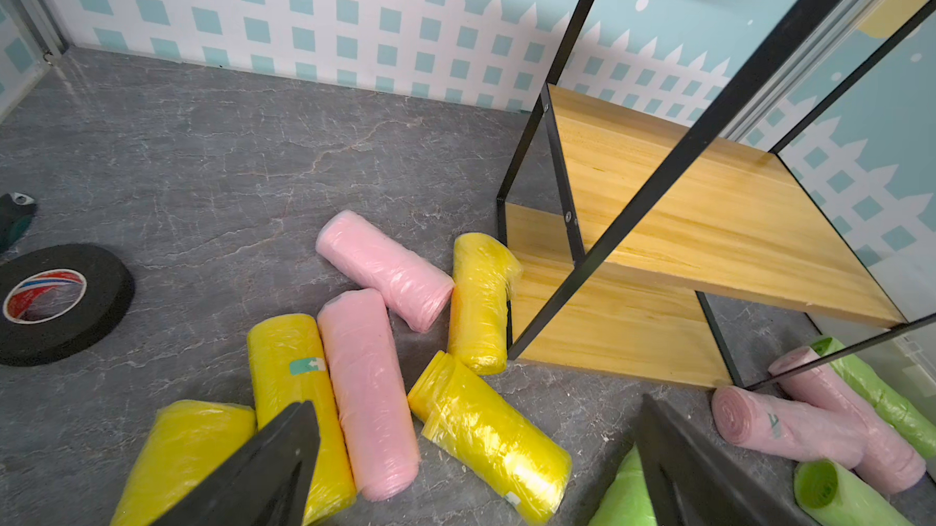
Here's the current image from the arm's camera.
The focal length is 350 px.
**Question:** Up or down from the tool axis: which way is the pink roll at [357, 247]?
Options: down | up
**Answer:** down

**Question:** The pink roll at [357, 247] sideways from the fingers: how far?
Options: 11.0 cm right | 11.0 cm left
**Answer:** 11.0 cm left

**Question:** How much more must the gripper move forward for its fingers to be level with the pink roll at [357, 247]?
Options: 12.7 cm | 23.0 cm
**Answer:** 23.0 cm

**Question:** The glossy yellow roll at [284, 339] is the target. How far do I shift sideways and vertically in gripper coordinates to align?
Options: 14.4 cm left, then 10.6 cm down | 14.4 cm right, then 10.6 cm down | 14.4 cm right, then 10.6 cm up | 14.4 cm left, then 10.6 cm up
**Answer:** 14.4 cm left, then 10.6 cm down

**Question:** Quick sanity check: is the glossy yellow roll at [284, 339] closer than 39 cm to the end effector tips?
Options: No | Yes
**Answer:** Yes

